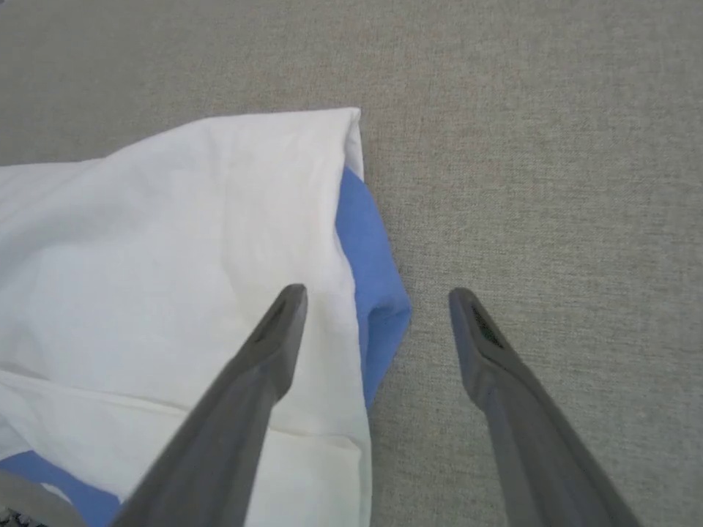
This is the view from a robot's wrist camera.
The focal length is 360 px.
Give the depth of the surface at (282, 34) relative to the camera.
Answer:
20.3 cm.
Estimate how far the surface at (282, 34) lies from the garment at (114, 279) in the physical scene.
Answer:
15.8 cm.
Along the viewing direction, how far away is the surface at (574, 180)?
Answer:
13.7 cm.
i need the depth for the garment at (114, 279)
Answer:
15.9 cm.
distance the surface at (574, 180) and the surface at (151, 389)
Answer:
19.4 cm.
